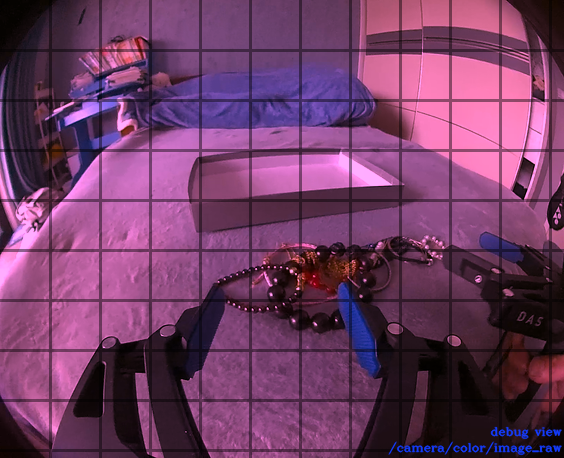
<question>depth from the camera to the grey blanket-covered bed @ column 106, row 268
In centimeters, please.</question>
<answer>17.1</answer>
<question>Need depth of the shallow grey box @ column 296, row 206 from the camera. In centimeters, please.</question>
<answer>24.1</answer>
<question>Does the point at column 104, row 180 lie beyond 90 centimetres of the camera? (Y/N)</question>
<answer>N</answer>
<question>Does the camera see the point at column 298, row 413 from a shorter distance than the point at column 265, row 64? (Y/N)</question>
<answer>Y</answer>
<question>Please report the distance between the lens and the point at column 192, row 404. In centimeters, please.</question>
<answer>8.7</answer>
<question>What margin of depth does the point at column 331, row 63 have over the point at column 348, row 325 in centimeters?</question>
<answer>145.4</answer>
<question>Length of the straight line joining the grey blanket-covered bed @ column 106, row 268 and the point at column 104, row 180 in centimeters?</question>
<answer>32.5</answer>
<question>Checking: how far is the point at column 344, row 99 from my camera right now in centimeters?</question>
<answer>94.9</answer>
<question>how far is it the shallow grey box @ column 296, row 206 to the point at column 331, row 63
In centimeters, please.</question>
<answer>209.3</answer>
